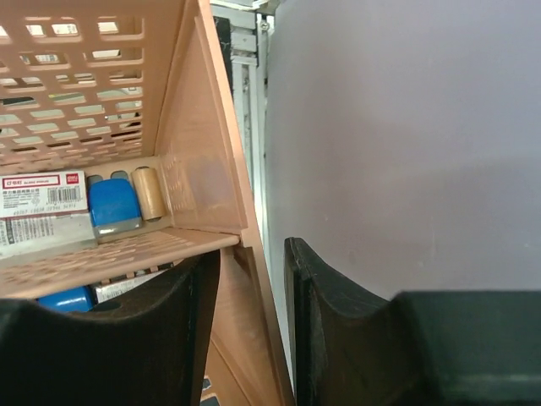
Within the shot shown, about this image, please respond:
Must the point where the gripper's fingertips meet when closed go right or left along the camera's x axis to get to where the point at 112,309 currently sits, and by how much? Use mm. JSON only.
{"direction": "left", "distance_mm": 25}

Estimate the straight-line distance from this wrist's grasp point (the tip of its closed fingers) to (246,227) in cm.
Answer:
3.2

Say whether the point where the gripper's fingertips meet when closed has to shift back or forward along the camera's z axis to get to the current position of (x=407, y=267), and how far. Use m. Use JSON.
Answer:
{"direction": "forward", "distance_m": 0.067}

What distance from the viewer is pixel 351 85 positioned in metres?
0.274

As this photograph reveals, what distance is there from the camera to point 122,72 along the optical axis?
170mm

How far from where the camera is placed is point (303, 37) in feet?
1.186

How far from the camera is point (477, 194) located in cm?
17.4

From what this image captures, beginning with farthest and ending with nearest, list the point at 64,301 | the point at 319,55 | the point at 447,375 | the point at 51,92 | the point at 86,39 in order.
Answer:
the point at 319,55, the point at 64,301, the point at 51,92, the point at 86,39, the point at 447,375

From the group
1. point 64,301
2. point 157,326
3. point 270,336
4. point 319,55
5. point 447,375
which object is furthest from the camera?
point 319,55

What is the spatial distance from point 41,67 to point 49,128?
0.244 ft

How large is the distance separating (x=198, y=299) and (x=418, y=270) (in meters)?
0.160

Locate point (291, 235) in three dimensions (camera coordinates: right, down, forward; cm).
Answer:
(2.3, 3.3, 37.5)

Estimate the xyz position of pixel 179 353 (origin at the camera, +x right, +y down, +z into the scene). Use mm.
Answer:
(-21, 35, 77)

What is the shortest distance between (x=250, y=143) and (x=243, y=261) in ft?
1.023

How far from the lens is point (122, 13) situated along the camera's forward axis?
12.8 centimetres

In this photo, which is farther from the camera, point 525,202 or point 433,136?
point 433,136

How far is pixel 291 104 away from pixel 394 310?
36.5 cm

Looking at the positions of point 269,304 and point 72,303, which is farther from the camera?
point 72,303

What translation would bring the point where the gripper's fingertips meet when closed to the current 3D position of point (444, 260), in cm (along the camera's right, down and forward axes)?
(10.9, 1.5, 4.3)

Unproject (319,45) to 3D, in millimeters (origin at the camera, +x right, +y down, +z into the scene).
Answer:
(47, -159, 327)

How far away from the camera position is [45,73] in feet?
0.503

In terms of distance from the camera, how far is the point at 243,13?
1.360ft

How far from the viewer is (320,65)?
1.063 ft

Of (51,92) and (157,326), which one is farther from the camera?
(51,92)

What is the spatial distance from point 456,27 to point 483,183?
0.295 feet

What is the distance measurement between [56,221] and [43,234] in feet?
0.049

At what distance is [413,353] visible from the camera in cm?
3.7
